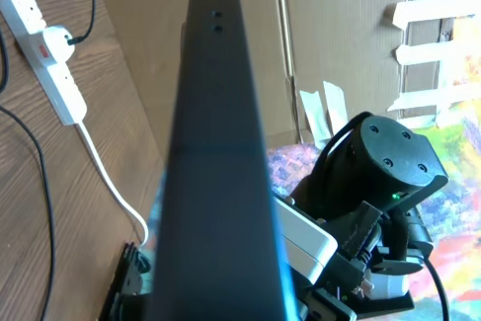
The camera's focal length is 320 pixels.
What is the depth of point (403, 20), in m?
0.803
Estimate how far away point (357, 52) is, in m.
0.845
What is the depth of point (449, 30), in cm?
81.7
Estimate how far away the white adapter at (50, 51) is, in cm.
48.8
